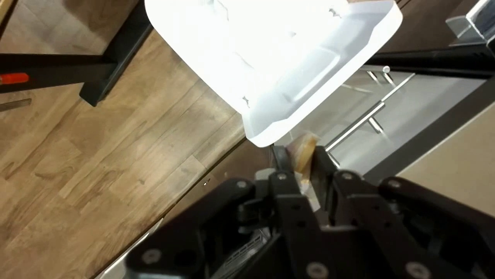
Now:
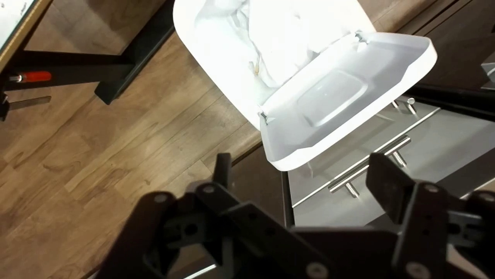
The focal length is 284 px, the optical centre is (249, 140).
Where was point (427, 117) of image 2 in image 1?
[403, 84]
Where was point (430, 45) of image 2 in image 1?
[394, 6]
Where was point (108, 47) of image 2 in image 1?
[89, 48]
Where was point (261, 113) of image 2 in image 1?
[243, 97]
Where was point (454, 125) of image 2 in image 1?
[427, 87]
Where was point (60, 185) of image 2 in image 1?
[54, 192]
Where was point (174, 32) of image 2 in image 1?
[153, 27]
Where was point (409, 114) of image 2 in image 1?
[387, 83]
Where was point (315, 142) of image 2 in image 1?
[290, 114]
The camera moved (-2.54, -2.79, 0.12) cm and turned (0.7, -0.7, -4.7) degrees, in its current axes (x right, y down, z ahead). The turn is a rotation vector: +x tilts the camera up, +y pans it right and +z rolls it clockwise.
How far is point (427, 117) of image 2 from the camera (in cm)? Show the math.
Match in image 1: (403, 84)
Lens distortion: small
Corrected for the turn = (403, 84) rotated by (-0.7, 0.7, 4.7) degrees = (411, 100)
Parallax in y = 100 - 117 = -17 px
Pixels from centre = 100 - 140 = -40 px
Depth = (focal length · move down - pixels from centre · move ahead) / parallax = (284 · (-2.79) - (-40) · 0.12) / (-17) = (-792.36 - (-4.8)) / (-17) = -787.56 / (-17) = 46.3 cm
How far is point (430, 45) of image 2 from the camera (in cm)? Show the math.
Match in image 1: (394, 6)
Lens distortion: small
Corrected for the turn = (394, 6) rotated by (-0.7, 0.7, 4.7) degrees = (408, 22)
Parallax in y = 22 - 45 = -23 px
Pixels from centre = 22 - 140 = -118 px
Depth = (focal length · move down - pixels from centre · move ahead) / parallax = (284 · (-2.79) - (-118) · 0.12) / (-23) = (-792.36 - (-14.16)) / (-23) = -778.2 / (-23) = 33.8 cm
